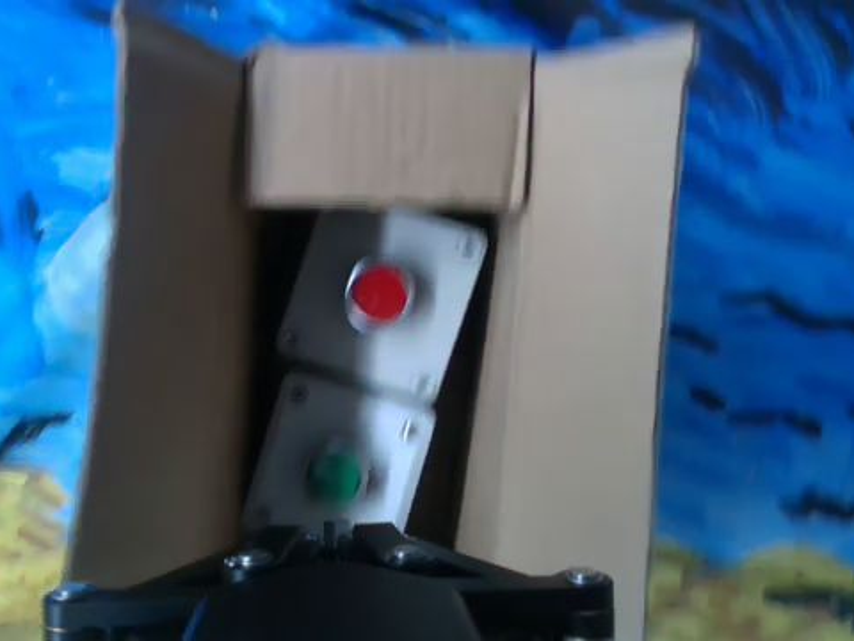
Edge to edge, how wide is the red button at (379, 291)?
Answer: 2.3cm.
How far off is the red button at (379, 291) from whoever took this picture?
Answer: 32.8cm.
